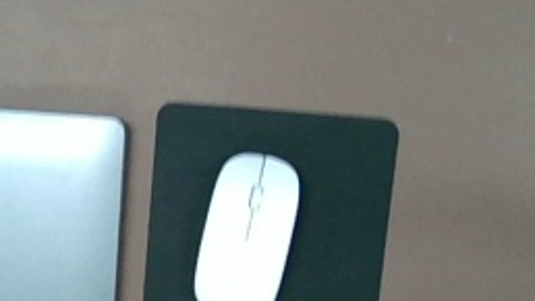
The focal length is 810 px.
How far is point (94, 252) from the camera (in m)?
0.565
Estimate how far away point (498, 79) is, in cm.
52.6
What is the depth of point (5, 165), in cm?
56.5
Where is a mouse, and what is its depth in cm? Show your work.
Pixel: (256, 196)
Opposite edges: (203, 226), (288, 246)
Apparent size = sqrt((288 - 203)**2 + (246 - 226)**2) = 87 px
True size ~ 5.9 cm
Distance = focal length * true size / apparent size = 810 * 5.9 / 87 = 54.9 cm
